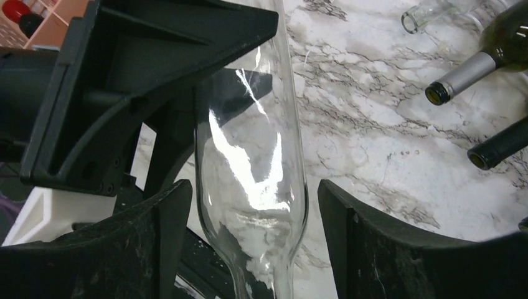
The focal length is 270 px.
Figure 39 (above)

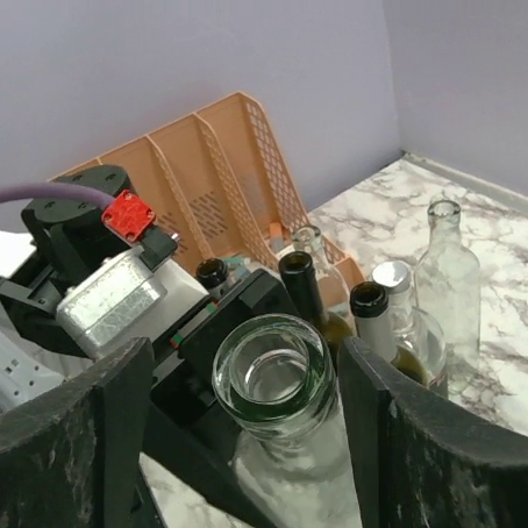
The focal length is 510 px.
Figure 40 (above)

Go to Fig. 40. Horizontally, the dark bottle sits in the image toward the right.
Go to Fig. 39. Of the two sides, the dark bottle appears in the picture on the right.
